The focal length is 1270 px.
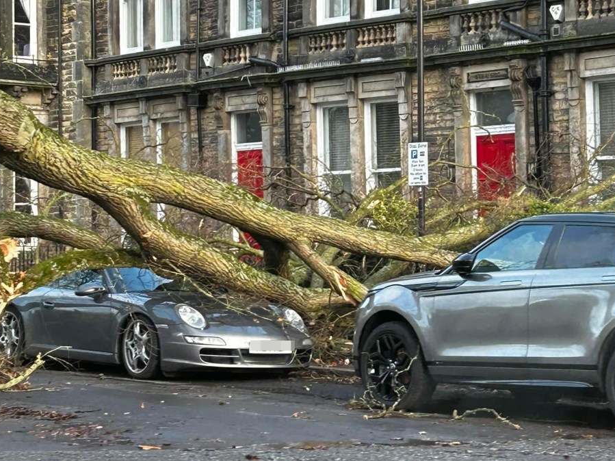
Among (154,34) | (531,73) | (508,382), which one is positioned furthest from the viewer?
(154,34)

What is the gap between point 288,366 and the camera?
14297 millimetres

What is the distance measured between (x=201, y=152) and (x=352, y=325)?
16.0m

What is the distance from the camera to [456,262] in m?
11.0

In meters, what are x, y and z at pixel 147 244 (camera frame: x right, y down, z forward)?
(-1.76, 0.15, 13.99)

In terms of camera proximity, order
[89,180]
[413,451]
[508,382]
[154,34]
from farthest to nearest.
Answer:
1. [154,34]
2. [89,180]
3. [508,382]
4. [413,451]

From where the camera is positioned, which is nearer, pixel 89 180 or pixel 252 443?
pixel 252 443

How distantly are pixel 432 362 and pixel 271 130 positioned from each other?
18.8 m

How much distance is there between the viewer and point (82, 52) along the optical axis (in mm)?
34028

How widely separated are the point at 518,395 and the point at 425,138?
14.5m

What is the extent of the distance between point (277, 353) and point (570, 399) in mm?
3504

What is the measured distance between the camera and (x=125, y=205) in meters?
13.5

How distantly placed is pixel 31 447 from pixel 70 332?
243 inches

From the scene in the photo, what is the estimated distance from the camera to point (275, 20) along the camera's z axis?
96.5 feet

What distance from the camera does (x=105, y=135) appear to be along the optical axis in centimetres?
3390

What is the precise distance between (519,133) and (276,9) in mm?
7390

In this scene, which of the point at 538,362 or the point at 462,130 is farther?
the point at 462,130

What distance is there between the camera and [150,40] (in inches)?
1276

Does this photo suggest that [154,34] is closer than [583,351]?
No

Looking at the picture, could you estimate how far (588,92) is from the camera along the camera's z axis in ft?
79.6

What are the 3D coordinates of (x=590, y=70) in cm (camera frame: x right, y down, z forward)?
(532, -302, 2392)

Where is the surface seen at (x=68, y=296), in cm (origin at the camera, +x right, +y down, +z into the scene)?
(-293, 81, 1556)

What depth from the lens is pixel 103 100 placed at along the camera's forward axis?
110ft
